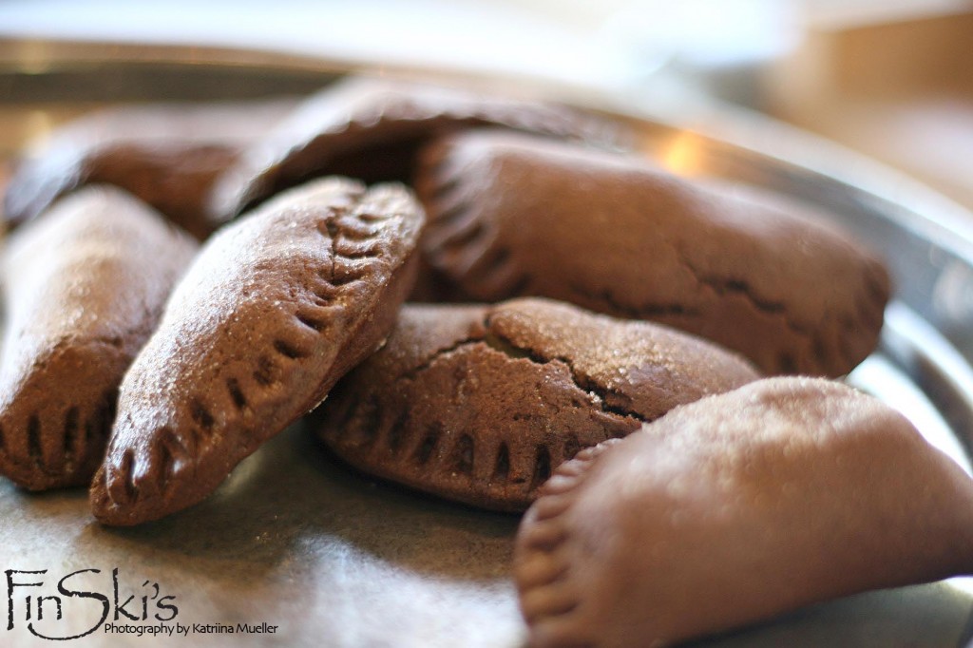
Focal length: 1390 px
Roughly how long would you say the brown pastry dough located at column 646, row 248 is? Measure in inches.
3.7 inches
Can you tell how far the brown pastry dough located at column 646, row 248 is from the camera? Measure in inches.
10.6 inches
